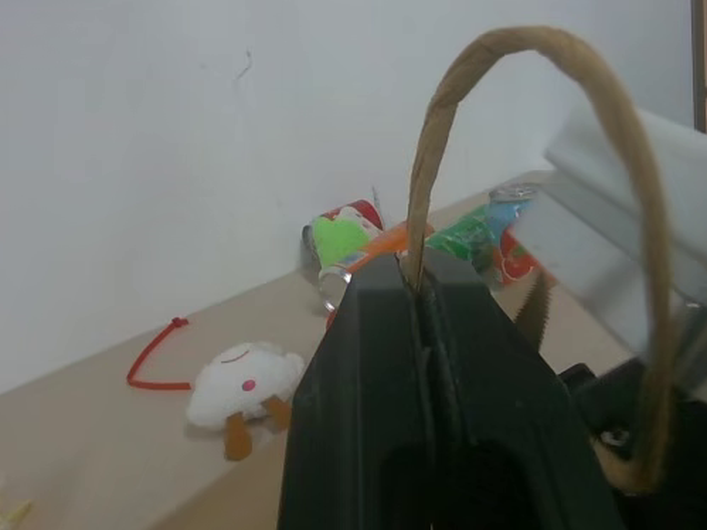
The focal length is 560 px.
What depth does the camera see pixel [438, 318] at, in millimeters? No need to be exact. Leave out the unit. 71
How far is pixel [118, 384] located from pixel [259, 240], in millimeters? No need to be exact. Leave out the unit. 237
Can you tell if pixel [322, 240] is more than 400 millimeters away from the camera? yes
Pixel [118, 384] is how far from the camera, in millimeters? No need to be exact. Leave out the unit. 531
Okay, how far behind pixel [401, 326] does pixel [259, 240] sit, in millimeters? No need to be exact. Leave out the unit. 616
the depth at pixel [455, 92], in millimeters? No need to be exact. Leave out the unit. 77
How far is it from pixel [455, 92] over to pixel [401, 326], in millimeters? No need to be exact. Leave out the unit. 33
